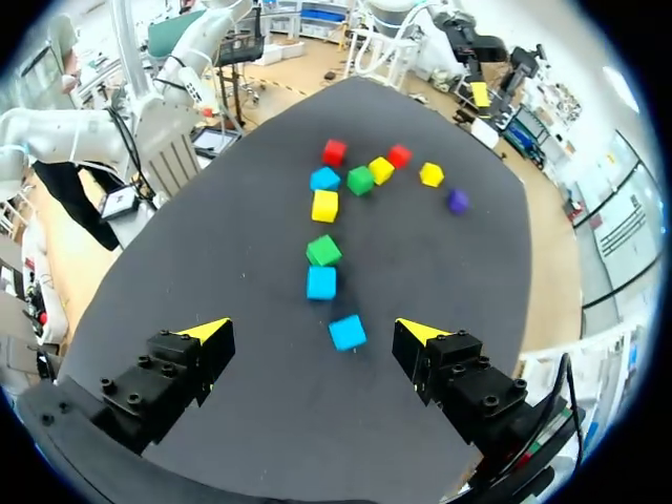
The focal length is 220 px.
The depth of pixel (x=260, y=117) is 1.568m.
The range from the camera to pixel (x=244, y=75) is 1.918m.
Weighing pixel (x=349, y=242) against pixel (x=312, y=390) for camera distance, the nearer is pixel (x=312, y=390).
The distance from the camera to pixel (x=231, y=195) comes out to 0.311m.
Pixel (x=483, y=229) appears at a camera distance of 0.359m.
The depth of pixel (x=143, y=271) is 0.240m.
